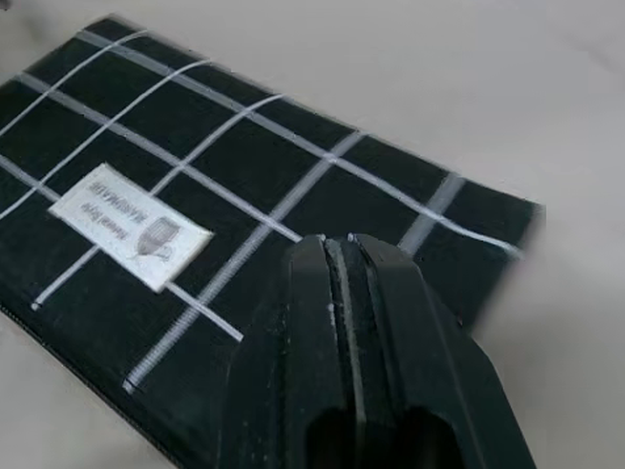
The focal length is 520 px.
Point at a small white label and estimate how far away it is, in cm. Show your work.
Location: (152, 241)
Opposite edges: (108, 252), (150, 195)
Span in pixels = sqrt((150 - 108)**2 + (252 - 195)**2) = 71 px
Real span ~ 2.5 cm
Distance from the camera = focal length * real span / span in pixels = 520 * 2.5 / 71 = 18.3 cm
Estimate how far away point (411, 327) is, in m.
0.064
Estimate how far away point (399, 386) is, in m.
0.058
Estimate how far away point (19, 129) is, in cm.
20.7
